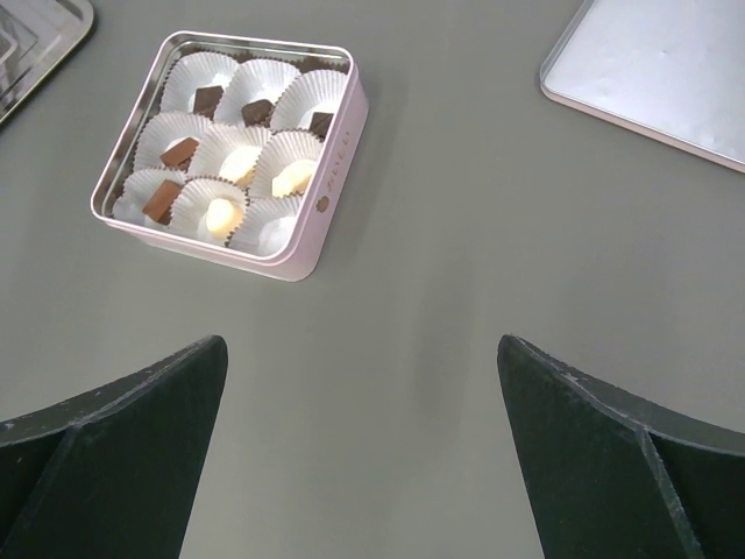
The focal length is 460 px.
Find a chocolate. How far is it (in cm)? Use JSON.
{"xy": [156, 209], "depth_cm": 38.8}
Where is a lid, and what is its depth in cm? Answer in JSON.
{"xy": [40, 29], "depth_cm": 51.7}
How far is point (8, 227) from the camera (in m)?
0.445
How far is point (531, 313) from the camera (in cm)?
32.2
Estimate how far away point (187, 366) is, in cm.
11.8
